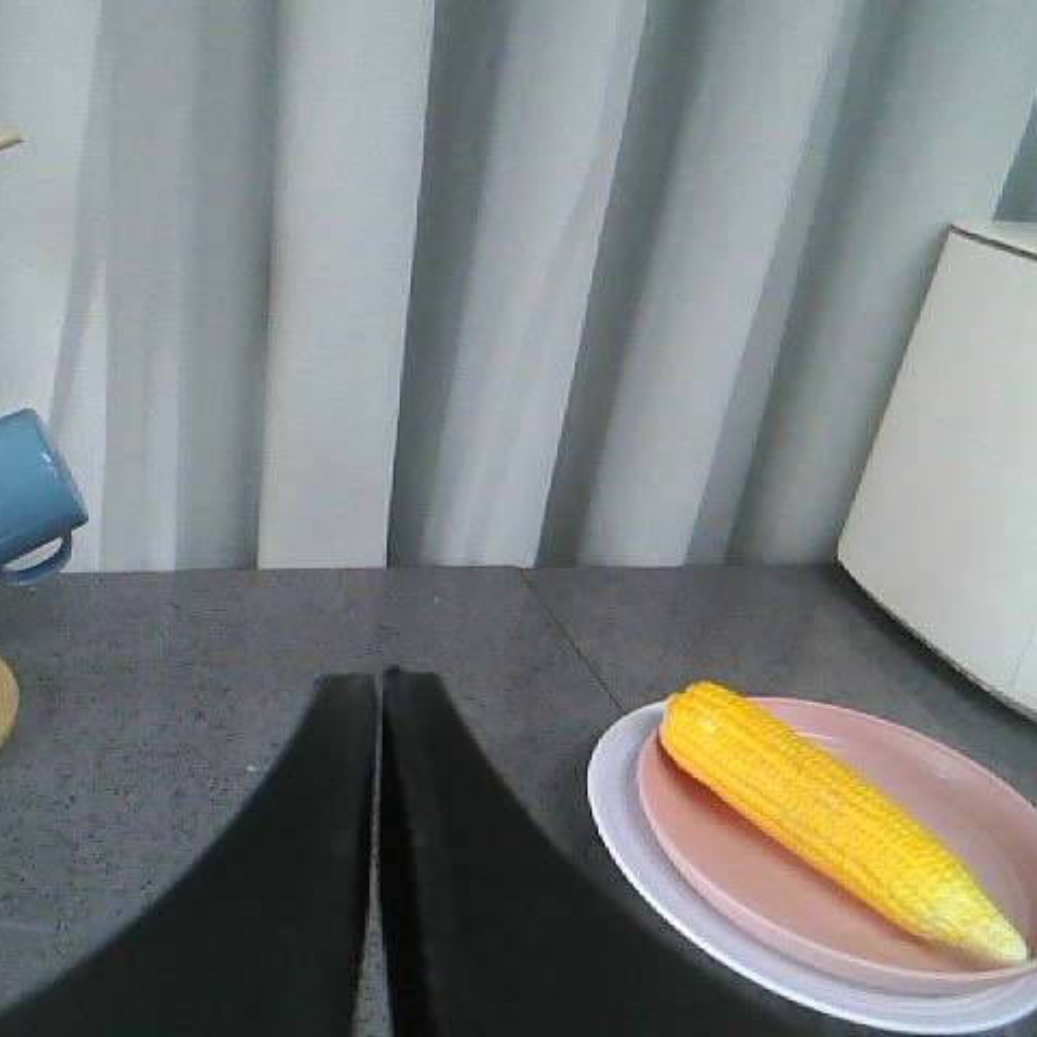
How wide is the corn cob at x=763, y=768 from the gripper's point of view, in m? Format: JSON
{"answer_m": 0.048}
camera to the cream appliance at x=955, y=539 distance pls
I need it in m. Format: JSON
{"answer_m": 0.753}
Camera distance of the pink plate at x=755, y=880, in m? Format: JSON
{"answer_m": 0.507}
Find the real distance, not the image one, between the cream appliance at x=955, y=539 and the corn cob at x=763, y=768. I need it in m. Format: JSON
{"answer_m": 0.335}
